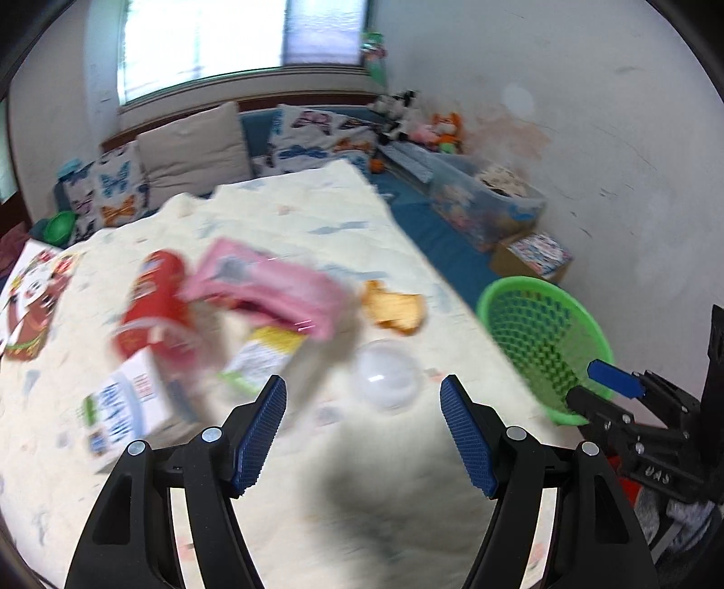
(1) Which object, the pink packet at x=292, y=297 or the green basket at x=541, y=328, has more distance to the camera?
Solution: the green basket
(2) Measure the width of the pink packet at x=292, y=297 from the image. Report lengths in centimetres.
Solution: 5.2 cm
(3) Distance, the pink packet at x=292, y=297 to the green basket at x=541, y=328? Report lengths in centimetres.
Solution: 48.1 cm
